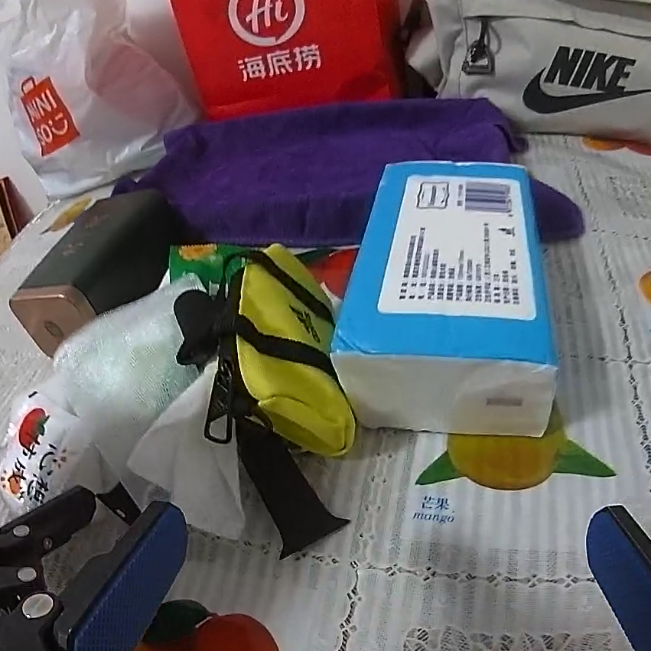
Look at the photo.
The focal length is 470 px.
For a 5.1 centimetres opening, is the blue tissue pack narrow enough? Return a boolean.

false

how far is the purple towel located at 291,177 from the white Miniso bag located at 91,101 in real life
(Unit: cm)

approx. 26 centimetres

